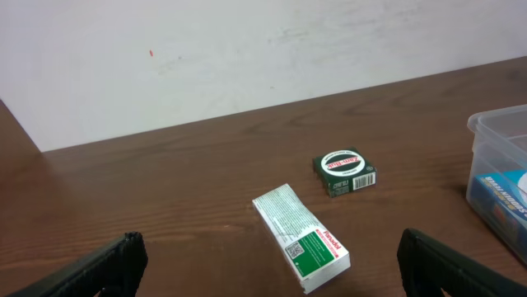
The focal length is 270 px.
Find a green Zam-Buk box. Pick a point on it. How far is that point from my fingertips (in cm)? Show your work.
Where the fingertips would meet: pixel (262, 243), depth ≈ 9.5 cm
Green Zam-Buk box: pixel (347, 172), depth ≈ 33.5 cm
Forward = object depth − fingertip depth = 33.5 − 9.5 = 24.0 cm
Right of the fingertips ≈ 10.3 cm
Down from the fingertips ≈ -0.4 cm
Distance = √(forward² + right² + down²) = √(24.0² + 10.3² + (-0.4)²) = 26.1 cm
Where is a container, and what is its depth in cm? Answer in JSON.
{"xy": [496, 190], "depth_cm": 24.8}
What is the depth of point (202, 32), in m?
0.53
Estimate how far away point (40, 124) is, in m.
0.61
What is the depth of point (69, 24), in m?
0.51
